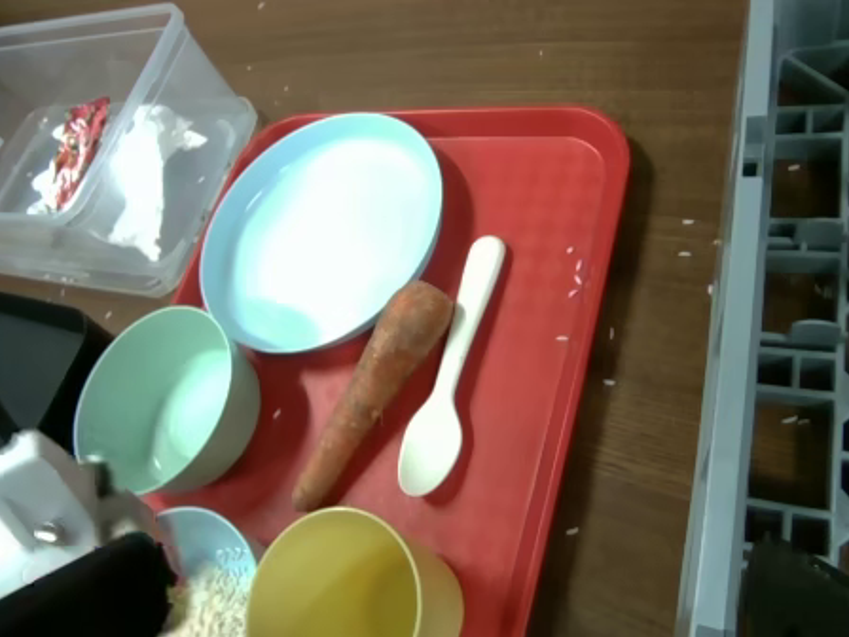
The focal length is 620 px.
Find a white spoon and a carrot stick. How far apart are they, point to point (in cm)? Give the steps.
White spoon: pixel (442, 397), depth ≈ 33.6 cm
Carrot stick: pixel (374, 387), depth ≈ 33.5 cm
Offset across the image ≈ 3.7 cm
Depth offset = 33.6 − 33.5 = 0.1 cm
Distance = √(offset across the image² + depth offset²) = √(3.7² + 0.1²) = 3.7 cm
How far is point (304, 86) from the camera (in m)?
0.51
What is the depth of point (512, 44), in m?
0.44
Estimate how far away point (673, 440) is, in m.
0.30
